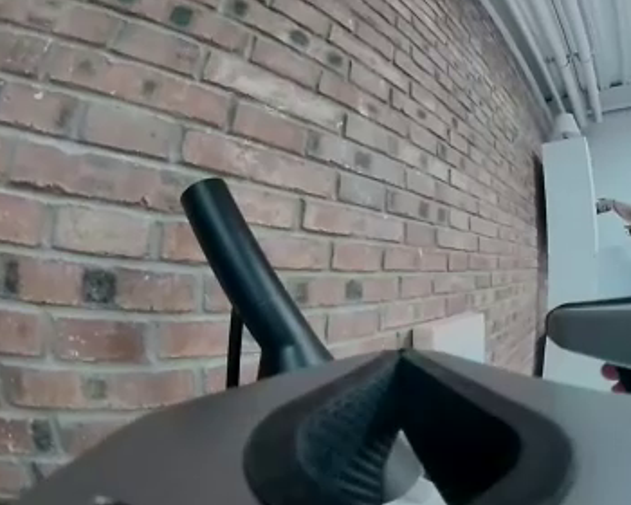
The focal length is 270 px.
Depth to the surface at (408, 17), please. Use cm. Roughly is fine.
Somewhere near 54 cm.
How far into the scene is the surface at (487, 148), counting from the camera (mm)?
The surface at (487, 148) sits about 790 mm away.
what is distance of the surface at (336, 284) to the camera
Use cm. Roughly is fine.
That's 46 cm.
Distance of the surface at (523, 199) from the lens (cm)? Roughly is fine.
I'd estimate 102 cm.
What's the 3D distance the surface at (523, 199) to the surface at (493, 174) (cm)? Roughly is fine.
I'd say 40 cm.
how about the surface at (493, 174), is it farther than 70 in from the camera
No
